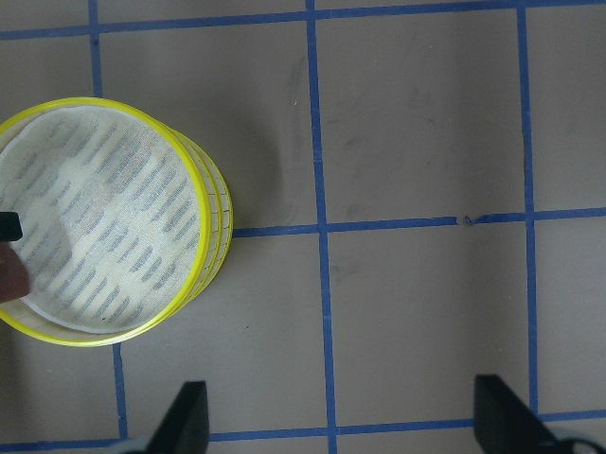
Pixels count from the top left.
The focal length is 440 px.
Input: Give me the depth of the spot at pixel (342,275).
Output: About 19.9 inches
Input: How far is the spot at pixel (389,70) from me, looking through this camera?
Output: About 19.4 inches
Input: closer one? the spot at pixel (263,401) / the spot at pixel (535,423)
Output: The spot at pixel (535,423)
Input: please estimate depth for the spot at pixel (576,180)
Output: About 19.7 inches
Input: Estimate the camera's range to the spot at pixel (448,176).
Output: About 19.7 inches
